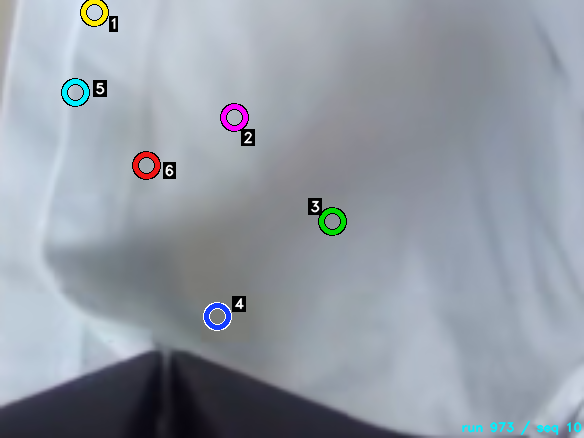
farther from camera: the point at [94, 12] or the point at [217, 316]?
The point at [217, 316]

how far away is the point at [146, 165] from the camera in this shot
5.7 inches

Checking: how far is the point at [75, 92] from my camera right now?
5.1 inches

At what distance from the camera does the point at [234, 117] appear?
6.6 inches

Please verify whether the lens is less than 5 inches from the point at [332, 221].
No

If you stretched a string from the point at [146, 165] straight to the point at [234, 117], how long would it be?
1.4 inches

